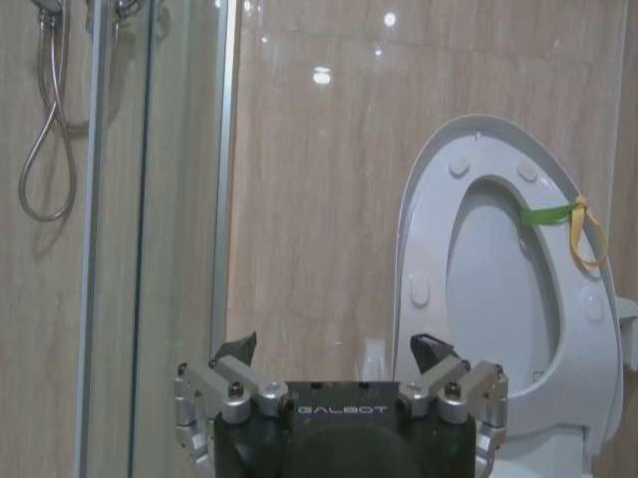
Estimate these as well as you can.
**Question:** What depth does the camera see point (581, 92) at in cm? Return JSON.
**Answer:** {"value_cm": 89.9}

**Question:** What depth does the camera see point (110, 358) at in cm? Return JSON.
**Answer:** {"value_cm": 42.4}

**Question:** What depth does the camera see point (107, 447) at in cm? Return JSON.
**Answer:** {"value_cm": 44.6}

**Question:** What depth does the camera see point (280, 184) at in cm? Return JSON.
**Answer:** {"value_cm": 89.4}

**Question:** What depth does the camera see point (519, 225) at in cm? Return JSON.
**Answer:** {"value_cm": 63.1}

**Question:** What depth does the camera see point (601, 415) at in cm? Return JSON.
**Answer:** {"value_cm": 53.8}

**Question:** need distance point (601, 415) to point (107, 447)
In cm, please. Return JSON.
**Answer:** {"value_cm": 77.7}

